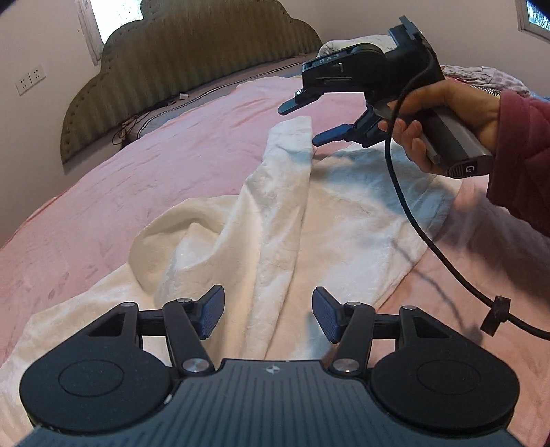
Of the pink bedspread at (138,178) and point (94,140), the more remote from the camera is point (94,140).
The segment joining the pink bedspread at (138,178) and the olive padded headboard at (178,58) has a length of 121.1 centimetres.
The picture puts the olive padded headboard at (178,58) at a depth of 114.8 centimetres.
